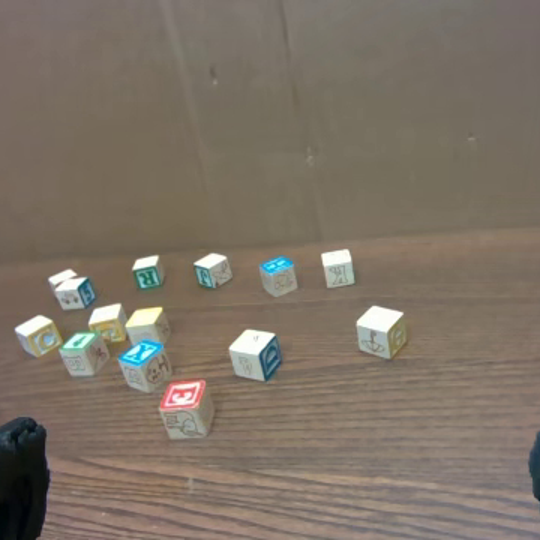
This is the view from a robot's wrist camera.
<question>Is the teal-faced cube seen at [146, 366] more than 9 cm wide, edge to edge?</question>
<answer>no</answer>
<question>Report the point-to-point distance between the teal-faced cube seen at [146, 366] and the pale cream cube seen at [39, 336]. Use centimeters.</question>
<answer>17.0</answer>
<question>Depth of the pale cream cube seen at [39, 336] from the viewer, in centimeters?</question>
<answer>50.5</answer>
